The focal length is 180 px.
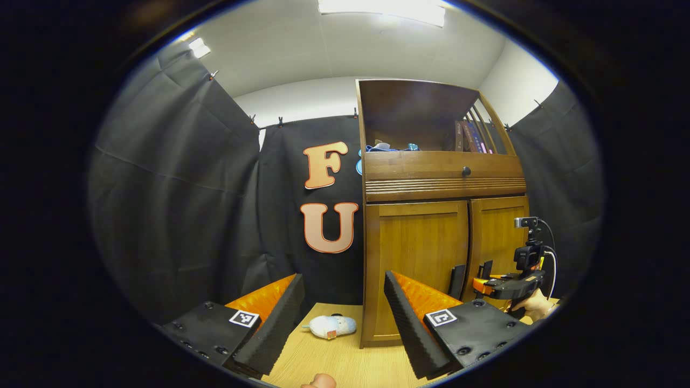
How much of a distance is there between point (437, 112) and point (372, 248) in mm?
824

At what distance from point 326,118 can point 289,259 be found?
3.596 feet

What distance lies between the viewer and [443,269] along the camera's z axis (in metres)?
0.361

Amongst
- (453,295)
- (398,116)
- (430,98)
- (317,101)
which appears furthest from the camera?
(317,101)

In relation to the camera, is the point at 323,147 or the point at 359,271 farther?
the point at 323,147

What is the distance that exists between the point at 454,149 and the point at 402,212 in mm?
485

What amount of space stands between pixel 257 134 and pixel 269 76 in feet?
6.176

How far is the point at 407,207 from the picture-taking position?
39.9 cm

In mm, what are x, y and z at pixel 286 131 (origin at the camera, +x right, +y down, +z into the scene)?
(-409, -528, 1117)

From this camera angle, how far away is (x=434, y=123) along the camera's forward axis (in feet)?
2.594

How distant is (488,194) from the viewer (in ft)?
1.178

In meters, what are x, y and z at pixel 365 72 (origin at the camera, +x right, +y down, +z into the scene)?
(0.309, -1.937, 1.780)

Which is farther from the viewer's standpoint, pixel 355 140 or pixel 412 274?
pixel 355 140

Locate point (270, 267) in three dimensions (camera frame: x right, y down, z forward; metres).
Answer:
(-0.414, 0.464, 0.848)

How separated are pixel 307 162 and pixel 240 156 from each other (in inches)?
16.37

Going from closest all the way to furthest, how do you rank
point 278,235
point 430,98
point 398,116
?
1. point 430,98
2. point 398,116
3. point 278,235

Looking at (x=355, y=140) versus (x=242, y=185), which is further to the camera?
(x=355, y=140)

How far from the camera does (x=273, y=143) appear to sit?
1073 mm

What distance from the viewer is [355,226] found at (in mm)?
902

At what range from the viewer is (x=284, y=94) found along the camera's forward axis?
1.913 m

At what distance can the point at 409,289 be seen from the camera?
10.8 cm

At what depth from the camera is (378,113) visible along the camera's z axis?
778 mm

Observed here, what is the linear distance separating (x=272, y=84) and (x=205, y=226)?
2.760 meters
